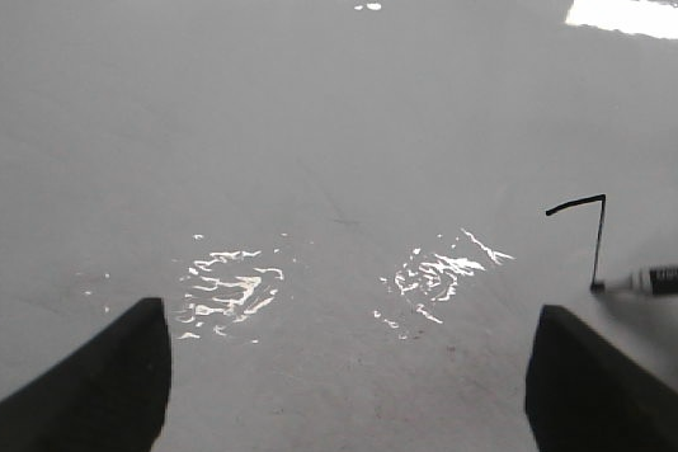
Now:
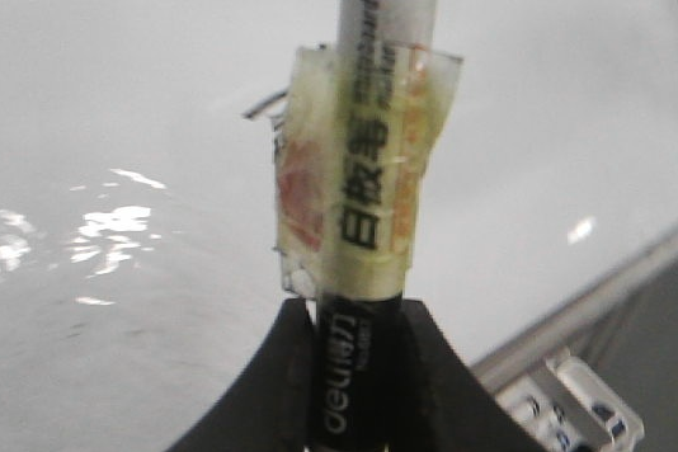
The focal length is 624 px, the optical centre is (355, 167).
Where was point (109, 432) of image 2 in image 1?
[437, 424]
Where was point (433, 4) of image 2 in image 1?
out of view
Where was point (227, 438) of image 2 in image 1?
on the gripper
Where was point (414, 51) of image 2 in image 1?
out of view
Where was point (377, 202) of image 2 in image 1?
out of view
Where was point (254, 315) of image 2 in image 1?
hidden
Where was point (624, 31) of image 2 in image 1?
out of view
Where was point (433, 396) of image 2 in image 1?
on the gripper
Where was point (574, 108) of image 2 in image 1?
out of view
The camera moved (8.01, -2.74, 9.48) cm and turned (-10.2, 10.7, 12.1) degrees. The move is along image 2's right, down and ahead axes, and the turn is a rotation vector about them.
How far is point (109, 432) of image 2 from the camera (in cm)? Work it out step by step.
Same point in image 1: (437, 424)
Lens distortion: small
With the camera's turn undone = (437, 424) rotated by (10.2, -10.7, -12.1) degrees = (357, 291)
Shift in x = 357 − 109 = 248 px
Pixels from centre = 357 − 355 = 2 px
Depth = (focal length × move right − pixels from centre × move ahead) / shift = (624 × 8.01 − 2 × 9.48) / 248 = (4998.24 − 18.96) / 248 = 4979.28 / 248 = 20.1 cm
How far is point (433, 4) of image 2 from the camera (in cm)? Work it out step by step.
Same point in image 1: out of view, so can't triangulate
Depth by eye ≈ 9.0 cm
